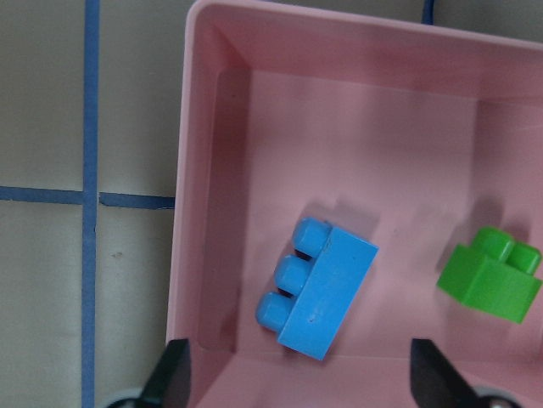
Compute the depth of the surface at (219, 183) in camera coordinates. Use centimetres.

around 30.0 cm

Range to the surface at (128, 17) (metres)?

around 0.281 m

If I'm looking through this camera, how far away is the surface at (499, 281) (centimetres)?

around 29.6 cm

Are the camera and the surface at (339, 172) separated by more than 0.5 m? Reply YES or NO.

NO

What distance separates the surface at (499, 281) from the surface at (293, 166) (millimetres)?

around 178 mm

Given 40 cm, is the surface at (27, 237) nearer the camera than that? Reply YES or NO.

YES

